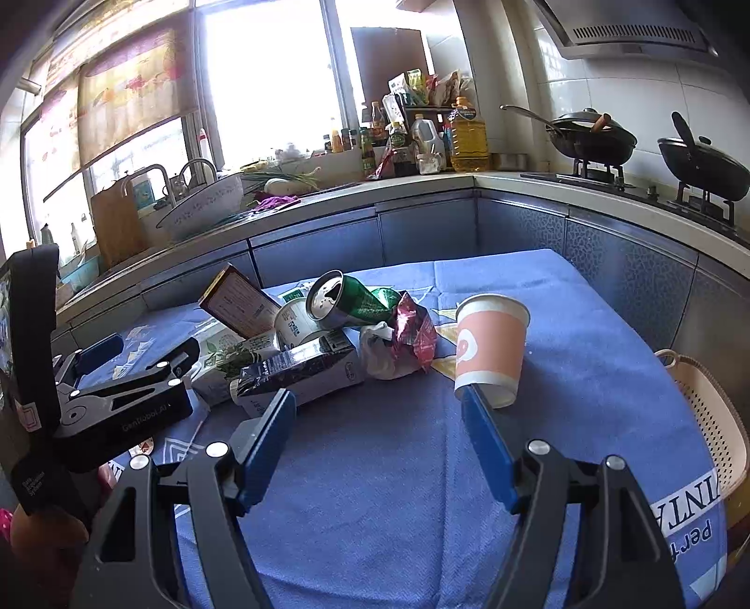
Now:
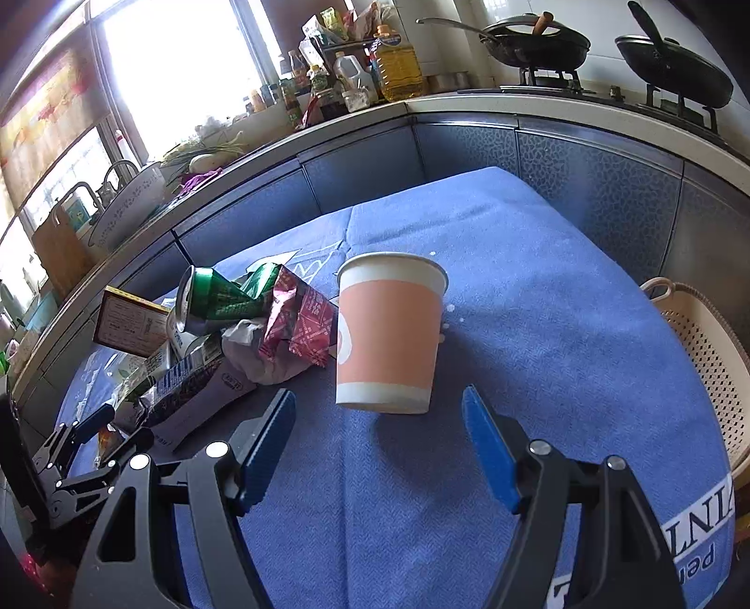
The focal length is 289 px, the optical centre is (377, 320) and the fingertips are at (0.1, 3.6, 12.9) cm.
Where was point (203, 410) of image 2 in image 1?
[313, 391]
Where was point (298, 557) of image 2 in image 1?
[401, 512]
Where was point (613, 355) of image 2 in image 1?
[627, 383]
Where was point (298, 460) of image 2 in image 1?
[408, 436]
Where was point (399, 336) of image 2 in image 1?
[505, 347]
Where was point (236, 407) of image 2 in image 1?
[338, 395]
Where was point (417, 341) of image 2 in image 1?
[514, 352]
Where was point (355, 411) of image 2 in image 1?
[453, 404]
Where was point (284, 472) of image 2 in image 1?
[395, 445]
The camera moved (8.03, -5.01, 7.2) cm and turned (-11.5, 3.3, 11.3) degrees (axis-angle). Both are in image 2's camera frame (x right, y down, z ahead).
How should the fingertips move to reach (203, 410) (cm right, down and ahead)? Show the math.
Match in image 1: (313, 391)
Lens distortion: too large to triangulate
Depth ≈ 20.3 cm
Right of the camera ≈ -14.7 cm
Down from the camera ≈ 7.6 cm
Offset = (right, down, depth) - fingertips = (-14.7, 7.6, 20.3) - (0.1, 3.6, 12.9) = (-14.8, 4.0, 7.4) cm
If I closed now, would that point be between the fingertips? no
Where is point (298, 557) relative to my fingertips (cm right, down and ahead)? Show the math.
Match in image 1: (401, 512)
Lens distortion: too large to triangulate
Depth ≈ 12.9 cm
Right of the camera ≈ -4.9 cm
Down from the camera ≈ 14.8 cm
Offset = (right, down, depth) - fingertips = (-4.9, 14.8, 12.9) - (0.1, 3.6, 12.9) = (-5.0, 11.2, 0.0) cm
If I closed now, would that point be between the fingertips? no
